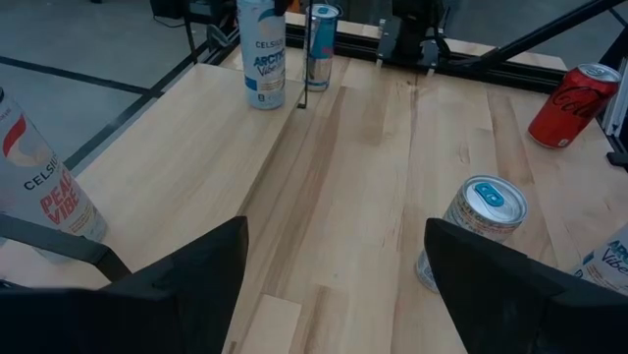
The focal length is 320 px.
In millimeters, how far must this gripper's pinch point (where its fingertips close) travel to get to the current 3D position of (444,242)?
32

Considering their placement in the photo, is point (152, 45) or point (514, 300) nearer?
point (514, 300)

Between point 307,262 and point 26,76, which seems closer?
point 307,262

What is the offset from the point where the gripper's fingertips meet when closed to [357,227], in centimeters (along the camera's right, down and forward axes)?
(4.1, 4.0, 28.7)

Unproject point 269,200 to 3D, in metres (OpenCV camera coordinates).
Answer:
(-0.062, 0.026, 0.417)

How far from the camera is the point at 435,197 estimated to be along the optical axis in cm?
43.9

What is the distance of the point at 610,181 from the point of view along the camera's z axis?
480 mm

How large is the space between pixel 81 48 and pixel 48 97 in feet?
2.433

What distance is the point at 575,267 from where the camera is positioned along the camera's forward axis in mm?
355

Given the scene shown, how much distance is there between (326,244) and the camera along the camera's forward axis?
0.379 metres

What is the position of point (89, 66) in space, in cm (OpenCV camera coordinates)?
(-179.5, -90.1, 248.5)

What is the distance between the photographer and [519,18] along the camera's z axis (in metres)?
3.389

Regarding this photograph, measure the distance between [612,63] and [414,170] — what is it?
0.450 m

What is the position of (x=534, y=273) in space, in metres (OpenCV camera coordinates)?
(0.047, 0.020, 0.067)

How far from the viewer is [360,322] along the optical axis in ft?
1.051

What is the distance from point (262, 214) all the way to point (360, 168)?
0.526 ft

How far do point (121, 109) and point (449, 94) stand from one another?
2.212 m

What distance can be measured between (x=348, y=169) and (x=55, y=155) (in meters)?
0.333

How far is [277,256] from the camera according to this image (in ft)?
1.192

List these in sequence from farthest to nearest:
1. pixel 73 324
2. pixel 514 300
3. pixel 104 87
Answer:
pixel 104 87 > pixel 514 300 > pixel 73 324

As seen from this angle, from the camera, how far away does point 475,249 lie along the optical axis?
8.1cm

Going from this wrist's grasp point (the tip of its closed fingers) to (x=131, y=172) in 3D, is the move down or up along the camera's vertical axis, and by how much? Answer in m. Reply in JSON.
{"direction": "up", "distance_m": 0.029}

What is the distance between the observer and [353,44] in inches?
28.45

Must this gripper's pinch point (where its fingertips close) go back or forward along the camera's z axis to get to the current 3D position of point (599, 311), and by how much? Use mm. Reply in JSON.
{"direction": "back", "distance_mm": 59}

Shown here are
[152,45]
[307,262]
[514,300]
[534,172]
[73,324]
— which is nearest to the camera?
[73,324]

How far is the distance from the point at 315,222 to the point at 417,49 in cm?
46.4
